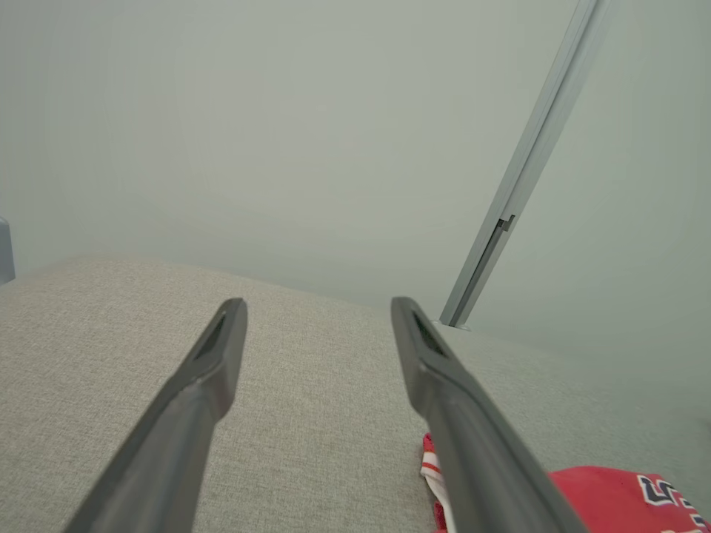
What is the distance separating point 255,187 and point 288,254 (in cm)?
14.8

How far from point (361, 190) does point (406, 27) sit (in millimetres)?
278

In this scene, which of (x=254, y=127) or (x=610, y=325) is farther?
(x=610, y=325)

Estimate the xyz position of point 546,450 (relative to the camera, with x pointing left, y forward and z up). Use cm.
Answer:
(-16.1, 30.6, -15.6)

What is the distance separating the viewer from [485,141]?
2.270 feet

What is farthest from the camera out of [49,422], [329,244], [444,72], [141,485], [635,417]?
[329,244]

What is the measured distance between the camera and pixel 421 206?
0.73 metres

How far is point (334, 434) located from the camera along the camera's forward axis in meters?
0.26

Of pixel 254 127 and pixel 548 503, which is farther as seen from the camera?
pixel 254 127

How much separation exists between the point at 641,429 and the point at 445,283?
444mm

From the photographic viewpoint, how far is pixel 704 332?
0.87 metres

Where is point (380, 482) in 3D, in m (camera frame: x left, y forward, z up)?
(-0.017, 0.231, -0.142)

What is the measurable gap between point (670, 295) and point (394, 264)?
626 mm

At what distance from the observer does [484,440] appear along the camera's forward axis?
64 millimetres

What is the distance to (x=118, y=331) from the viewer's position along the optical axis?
11.61 inches

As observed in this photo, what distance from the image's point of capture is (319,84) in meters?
0.64

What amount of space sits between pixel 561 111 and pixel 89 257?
796mm

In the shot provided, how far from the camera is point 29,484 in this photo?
16.7 centimetres

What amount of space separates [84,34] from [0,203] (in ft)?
1.26

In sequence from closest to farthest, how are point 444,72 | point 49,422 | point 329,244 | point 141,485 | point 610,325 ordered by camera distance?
1. point 141,485
2. point 49,422
3. point 444,72
4. point 329,244
5. point 610,325

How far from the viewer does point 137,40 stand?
58.8 centimetres

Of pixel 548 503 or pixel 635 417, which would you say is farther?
pixel 635 417

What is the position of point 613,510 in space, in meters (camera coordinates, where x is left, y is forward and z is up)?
(-0.168, 0.231, -0.159)
